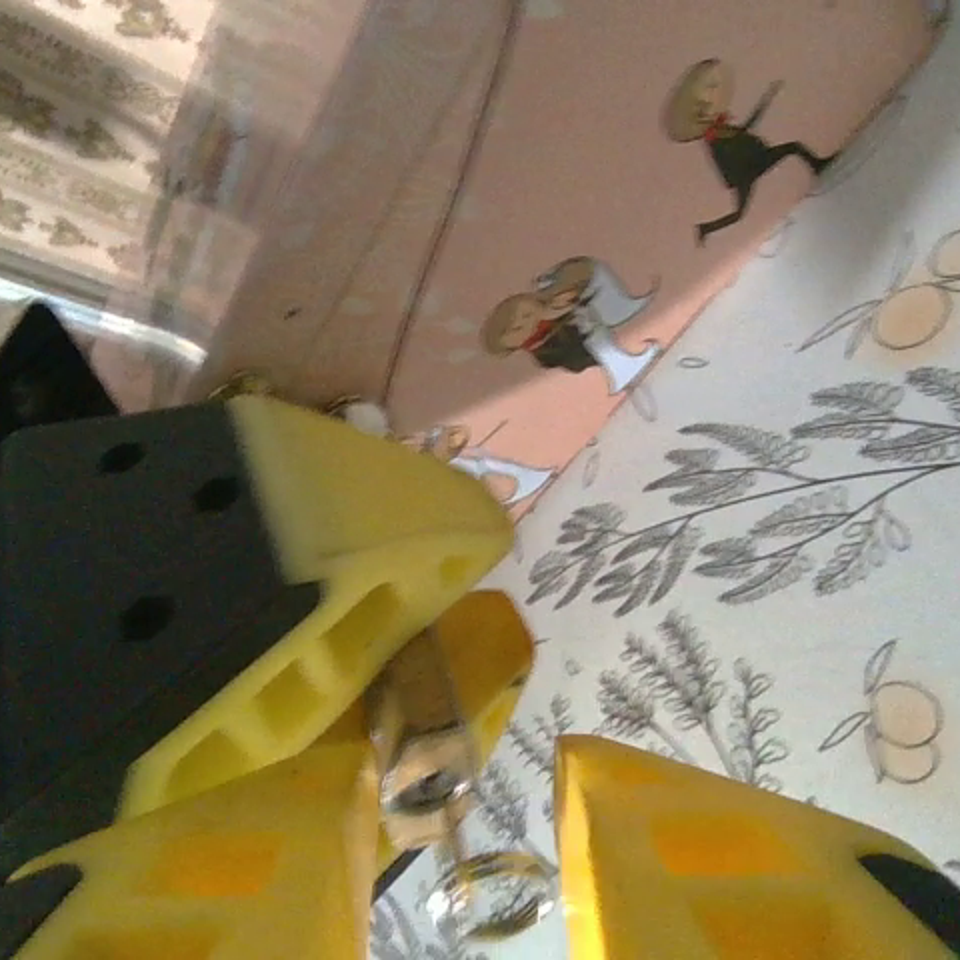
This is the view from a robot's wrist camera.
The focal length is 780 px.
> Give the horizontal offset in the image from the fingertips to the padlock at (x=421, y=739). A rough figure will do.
5mm left
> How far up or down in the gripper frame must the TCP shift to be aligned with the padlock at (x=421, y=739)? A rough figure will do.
4mm up
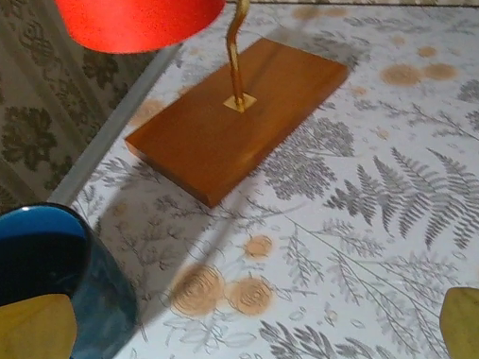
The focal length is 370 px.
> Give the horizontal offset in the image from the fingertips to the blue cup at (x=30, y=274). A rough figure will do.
144mm left
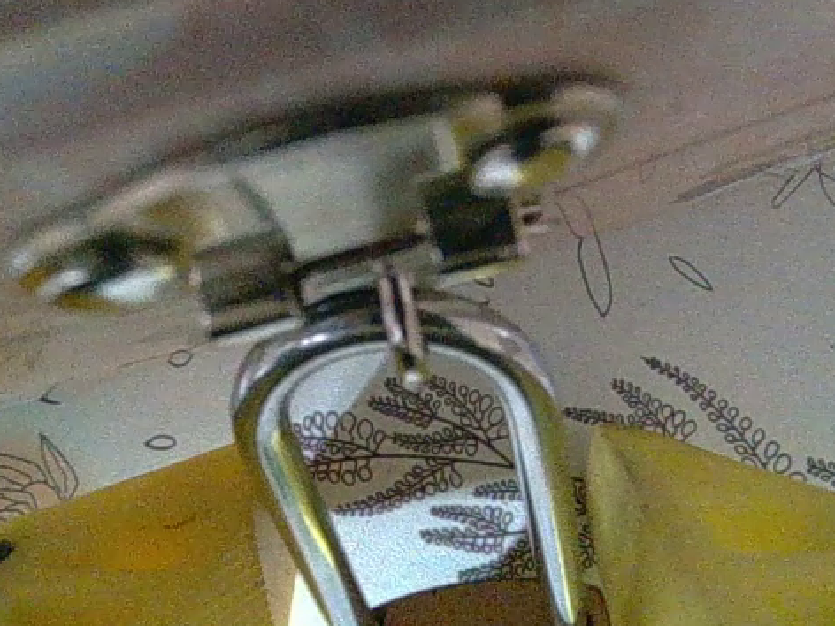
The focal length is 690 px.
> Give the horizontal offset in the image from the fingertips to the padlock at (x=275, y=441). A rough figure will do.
19mm left
